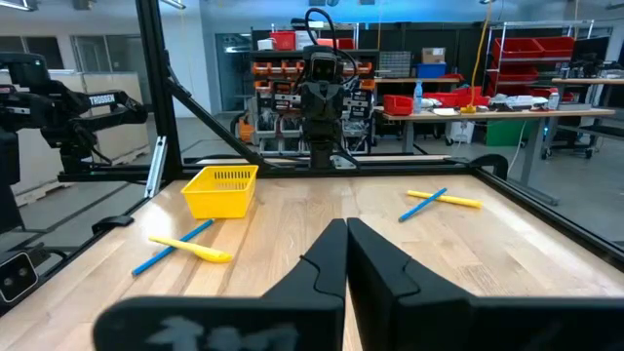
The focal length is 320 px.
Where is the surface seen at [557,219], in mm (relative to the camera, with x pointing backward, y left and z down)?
(-501, -392, 70)

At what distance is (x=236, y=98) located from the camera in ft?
16.56

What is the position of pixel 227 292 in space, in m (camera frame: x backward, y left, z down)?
(-0.364, 0.100, 0.135)

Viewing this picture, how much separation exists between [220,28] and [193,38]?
17.65 inches

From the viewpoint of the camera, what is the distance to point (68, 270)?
409 millimetres

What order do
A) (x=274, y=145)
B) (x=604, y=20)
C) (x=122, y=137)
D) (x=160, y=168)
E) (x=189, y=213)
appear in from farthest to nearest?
(x=604, y=20) > (x=122, y=137) > (x=274, y=145) > (x=160, y=168) > (x=189, y=213)

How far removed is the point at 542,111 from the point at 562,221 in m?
2.44

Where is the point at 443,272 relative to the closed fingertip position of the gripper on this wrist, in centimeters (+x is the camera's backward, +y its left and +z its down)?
(-28.4, -15.2, 10.2)

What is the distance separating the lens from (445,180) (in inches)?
28.43

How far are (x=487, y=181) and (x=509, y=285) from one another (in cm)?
38.1

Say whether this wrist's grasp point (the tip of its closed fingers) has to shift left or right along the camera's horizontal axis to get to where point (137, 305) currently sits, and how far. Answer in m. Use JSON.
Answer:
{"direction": "left", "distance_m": 0.030}

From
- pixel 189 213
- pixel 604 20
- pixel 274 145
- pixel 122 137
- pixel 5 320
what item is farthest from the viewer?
pixel 604 20

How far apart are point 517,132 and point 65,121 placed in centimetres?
430.2

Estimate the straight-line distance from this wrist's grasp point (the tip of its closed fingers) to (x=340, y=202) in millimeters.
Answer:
503

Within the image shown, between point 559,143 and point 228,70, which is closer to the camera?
point 559,143

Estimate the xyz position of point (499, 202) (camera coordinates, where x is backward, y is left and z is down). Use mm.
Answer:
(-597, -356, 49)

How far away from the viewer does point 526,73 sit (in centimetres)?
387.4

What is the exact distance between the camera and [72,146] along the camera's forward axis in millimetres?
726

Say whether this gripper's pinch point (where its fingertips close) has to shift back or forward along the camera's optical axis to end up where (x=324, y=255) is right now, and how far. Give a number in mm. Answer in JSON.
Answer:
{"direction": "back", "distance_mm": 35}

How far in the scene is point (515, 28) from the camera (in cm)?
441.4

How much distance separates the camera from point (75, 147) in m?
0.73

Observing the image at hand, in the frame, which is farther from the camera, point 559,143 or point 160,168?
point 559,143

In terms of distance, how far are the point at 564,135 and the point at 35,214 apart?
5568mm

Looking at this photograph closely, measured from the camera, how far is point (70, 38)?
4.22 meters

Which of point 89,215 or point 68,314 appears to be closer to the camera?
point 68,314

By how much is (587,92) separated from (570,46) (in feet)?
1.93

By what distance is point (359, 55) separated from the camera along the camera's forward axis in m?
2.27
